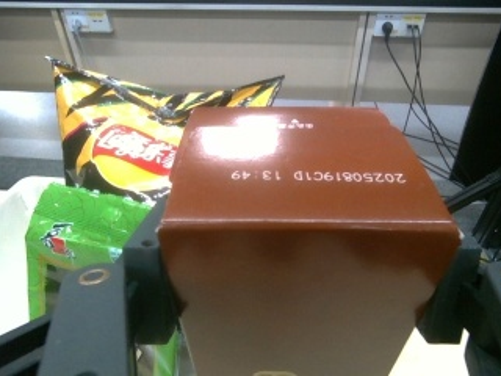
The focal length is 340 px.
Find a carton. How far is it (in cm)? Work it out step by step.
Position in the image: (299, 227)
Opposite edges: (160, 241), (459, 241)
Size in the image = 459 - 160 = 299 px
Real size: about 5.8 cm
Depth = focal length * real size / size in the image = 340 * 5.8 / 299 = 6.6 cm
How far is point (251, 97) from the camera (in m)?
0.218
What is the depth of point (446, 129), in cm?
183.8
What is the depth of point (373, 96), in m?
1.434
